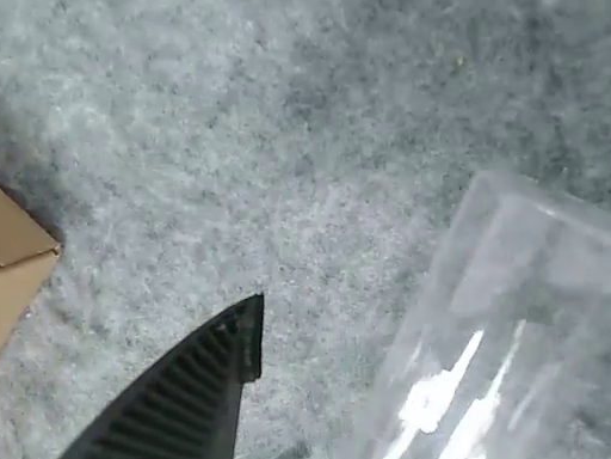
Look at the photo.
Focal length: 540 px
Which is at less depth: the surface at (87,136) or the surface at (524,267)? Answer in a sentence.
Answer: That's the surface at (524,267).
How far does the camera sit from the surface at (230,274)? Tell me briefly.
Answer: Looks like 0.180 meters.
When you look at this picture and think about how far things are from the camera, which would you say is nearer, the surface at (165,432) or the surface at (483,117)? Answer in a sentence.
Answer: It looks like the surface at (165,432) is nearer.
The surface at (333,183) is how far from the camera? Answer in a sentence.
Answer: The surface at (333,183) sits about 0.164 meters away.
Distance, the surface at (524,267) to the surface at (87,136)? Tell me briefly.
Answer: 0.148 meters
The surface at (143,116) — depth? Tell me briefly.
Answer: Depth: 0.180 meters.
